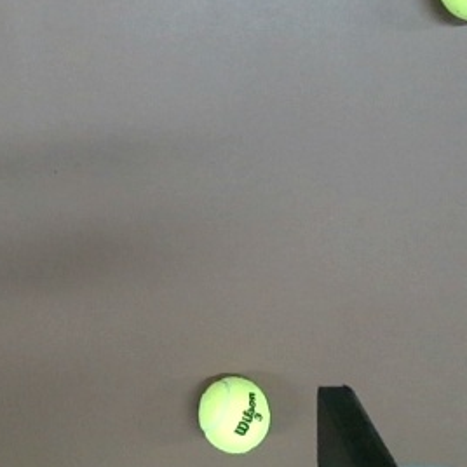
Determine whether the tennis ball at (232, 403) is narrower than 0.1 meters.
yep
